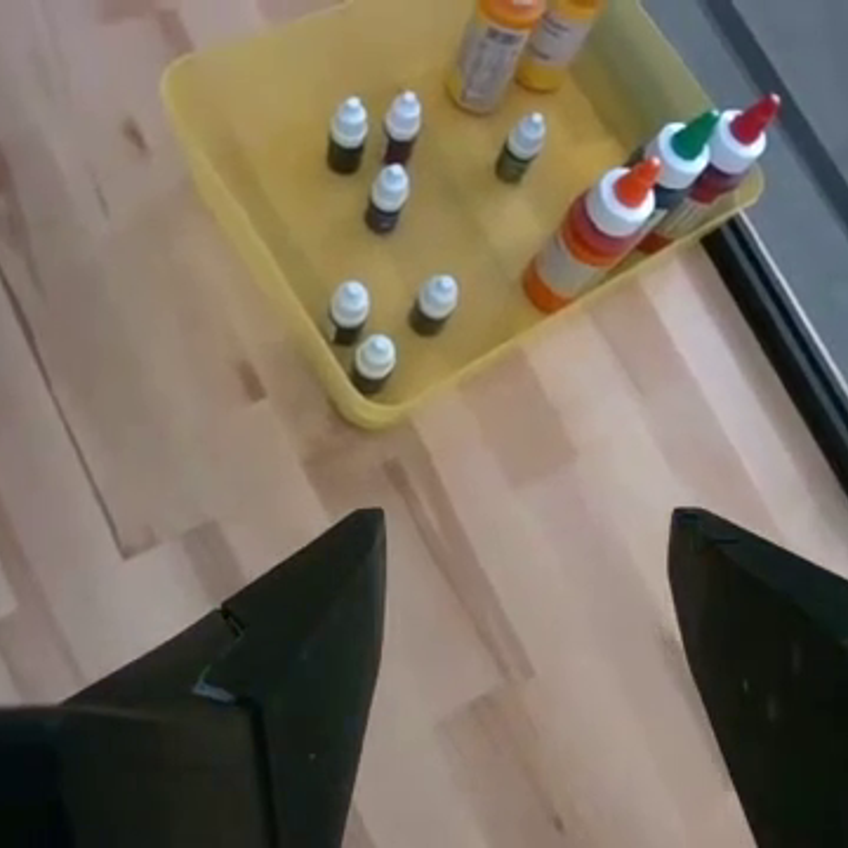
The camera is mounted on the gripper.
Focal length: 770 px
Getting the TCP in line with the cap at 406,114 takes 44 mm left and 64 mm up.
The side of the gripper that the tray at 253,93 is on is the left.
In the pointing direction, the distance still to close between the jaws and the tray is 316 mm.
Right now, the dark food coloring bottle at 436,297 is 269 mm from the gripper tips.
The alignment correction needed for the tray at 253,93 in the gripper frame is 119 mm left and 74 mm up.
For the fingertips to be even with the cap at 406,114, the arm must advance 320 mm.
